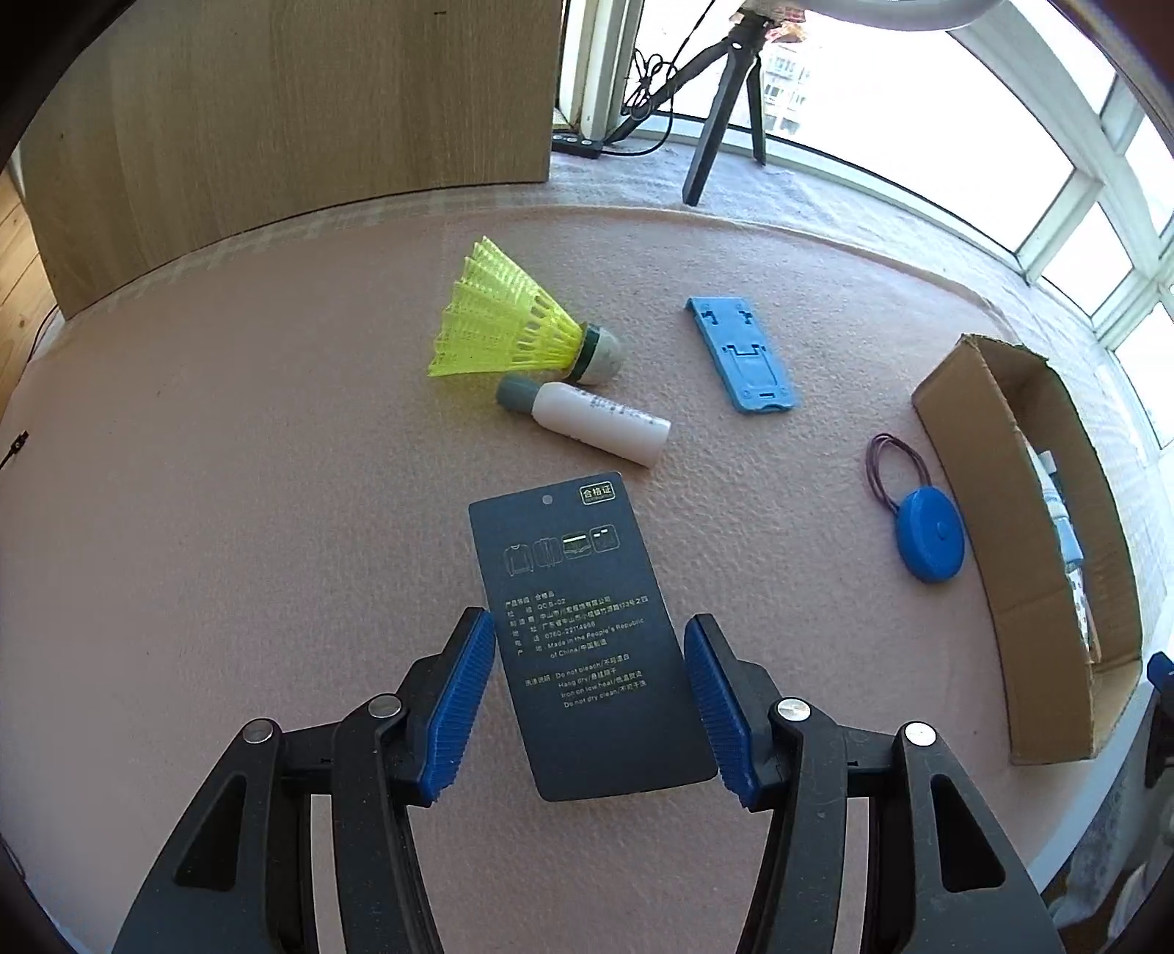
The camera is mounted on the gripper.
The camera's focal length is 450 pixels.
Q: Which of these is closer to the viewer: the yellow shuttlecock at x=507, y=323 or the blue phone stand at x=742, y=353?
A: The yellow shuttlecock
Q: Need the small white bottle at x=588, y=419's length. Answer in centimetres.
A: 7.1 centimetres
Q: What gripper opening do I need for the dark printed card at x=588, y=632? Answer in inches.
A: 1.9 inches
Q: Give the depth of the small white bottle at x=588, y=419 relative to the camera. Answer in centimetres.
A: 17.5 centimetres
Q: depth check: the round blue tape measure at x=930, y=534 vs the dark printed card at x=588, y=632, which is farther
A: The round blue tape measure
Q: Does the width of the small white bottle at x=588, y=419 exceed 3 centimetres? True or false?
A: False
